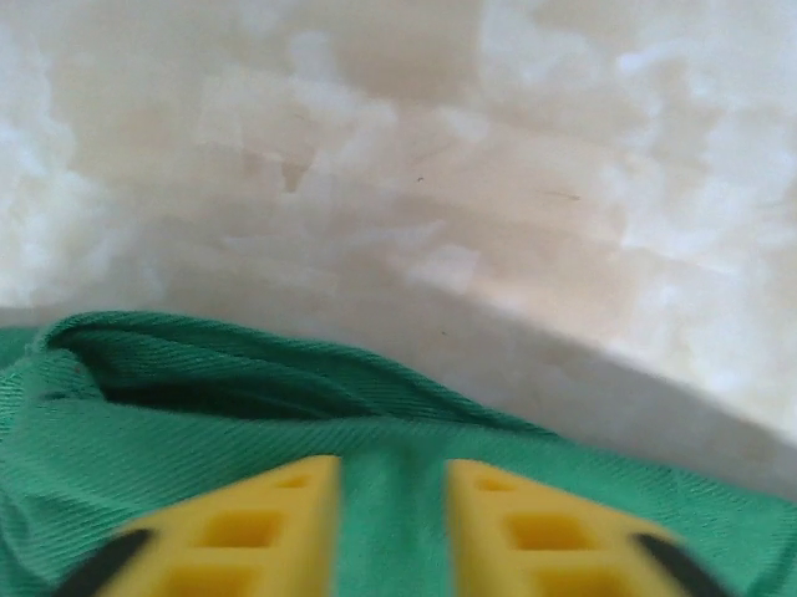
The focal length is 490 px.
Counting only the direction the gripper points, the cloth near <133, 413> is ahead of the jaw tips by 0.011 m.
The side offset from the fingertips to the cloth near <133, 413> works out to 0.054 m to the left.
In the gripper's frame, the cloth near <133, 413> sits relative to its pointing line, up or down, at 0.007 m up.
